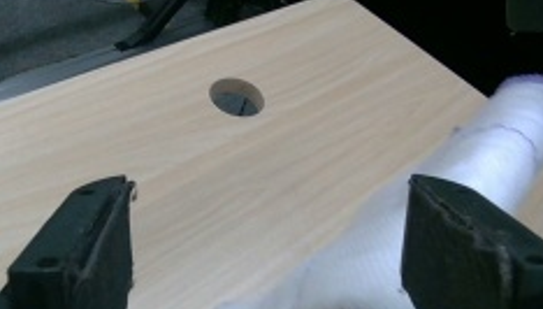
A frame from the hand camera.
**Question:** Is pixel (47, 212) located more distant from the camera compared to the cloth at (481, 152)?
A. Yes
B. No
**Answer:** A.

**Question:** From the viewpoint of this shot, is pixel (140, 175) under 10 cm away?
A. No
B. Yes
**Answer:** A.

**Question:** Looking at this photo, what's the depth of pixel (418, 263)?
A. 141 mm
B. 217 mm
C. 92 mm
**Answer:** C.

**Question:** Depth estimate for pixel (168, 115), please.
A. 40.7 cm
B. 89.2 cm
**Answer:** A.

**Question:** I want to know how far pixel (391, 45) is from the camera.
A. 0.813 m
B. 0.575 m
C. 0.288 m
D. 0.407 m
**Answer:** B.

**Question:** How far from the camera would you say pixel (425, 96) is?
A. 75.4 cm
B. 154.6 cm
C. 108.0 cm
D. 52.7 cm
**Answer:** D.

